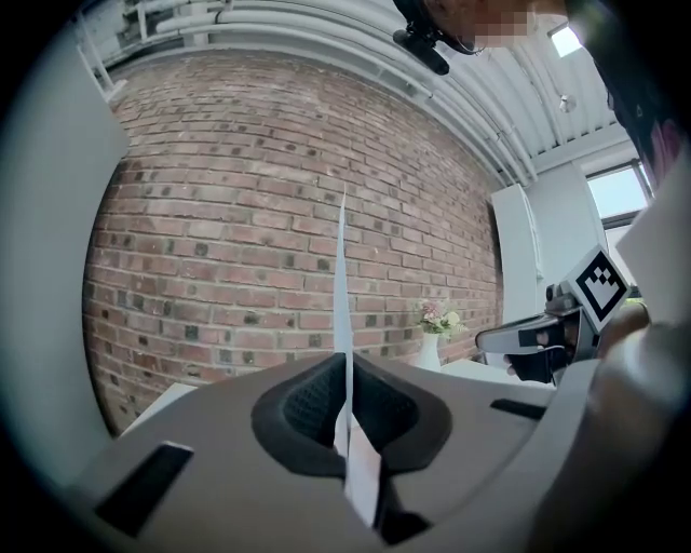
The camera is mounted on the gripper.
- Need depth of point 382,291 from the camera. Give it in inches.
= 23.6
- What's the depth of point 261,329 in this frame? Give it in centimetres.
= 43.3
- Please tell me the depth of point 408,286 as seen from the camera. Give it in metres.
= 0.653
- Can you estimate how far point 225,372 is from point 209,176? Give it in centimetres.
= 61.5
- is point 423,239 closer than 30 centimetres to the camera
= no
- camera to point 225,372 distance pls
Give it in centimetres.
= 37.5
